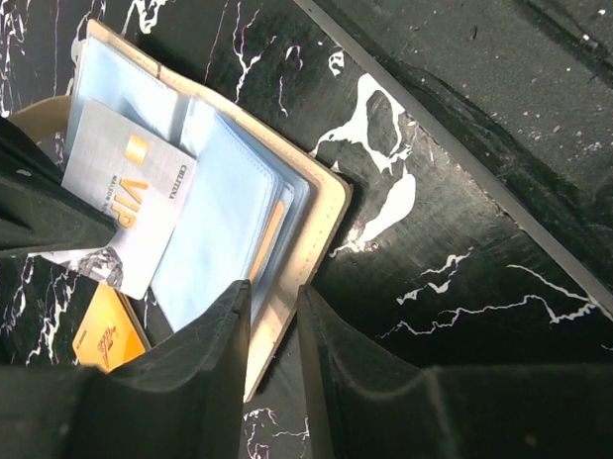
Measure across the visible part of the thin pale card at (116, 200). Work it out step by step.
True size: about 5.4 cm
Edge pixels: (63, 179), (176, 224)
Size in pixels = sqrt((176 - 63)^2 + (224 - 179)^2) = 122 px
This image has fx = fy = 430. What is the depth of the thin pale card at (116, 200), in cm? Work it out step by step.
Depth = focal length * true size / size in pixels = 430 * 5.4 / 122 = 19.0 cm
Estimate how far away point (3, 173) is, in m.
0.174
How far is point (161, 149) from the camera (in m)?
0.177
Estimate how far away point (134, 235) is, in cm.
19.9
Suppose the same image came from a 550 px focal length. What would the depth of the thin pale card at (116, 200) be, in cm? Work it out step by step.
Depth = focal length * true size / size in pixels = 550 * 5.4 / 122 = 24.3 cm
